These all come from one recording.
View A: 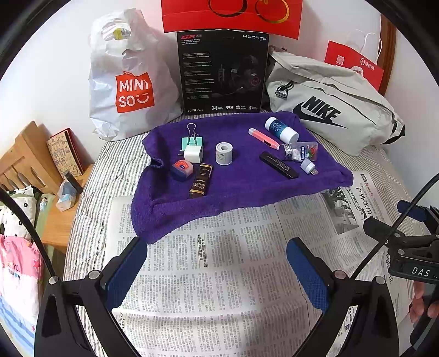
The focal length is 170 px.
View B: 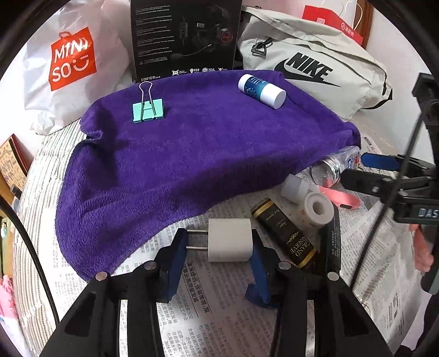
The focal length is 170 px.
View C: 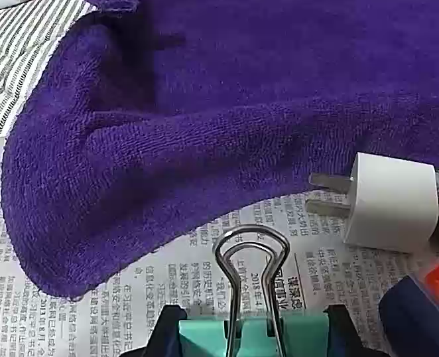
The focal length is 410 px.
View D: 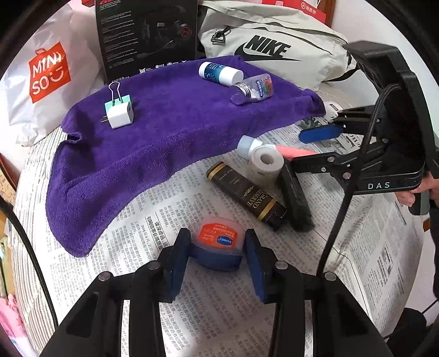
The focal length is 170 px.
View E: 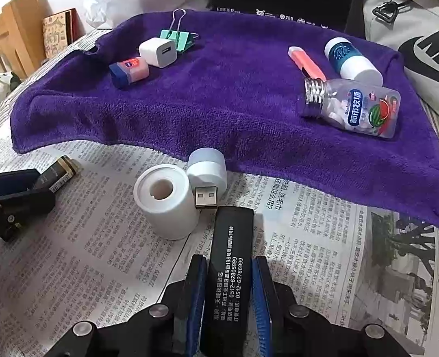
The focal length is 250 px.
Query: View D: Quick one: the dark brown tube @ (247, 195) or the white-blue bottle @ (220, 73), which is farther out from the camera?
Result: white-blue bottle
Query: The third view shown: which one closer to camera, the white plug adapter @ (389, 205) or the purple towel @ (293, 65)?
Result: white plug adapter
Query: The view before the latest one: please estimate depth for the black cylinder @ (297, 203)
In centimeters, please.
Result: 13.0
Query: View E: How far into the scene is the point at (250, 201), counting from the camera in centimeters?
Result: 14.5
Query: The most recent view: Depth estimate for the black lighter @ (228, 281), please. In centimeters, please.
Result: 10.8
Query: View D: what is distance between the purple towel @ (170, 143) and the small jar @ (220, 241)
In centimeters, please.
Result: 8.4
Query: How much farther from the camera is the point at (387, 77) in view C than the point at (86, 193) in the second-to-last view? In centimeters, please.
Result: 9.1
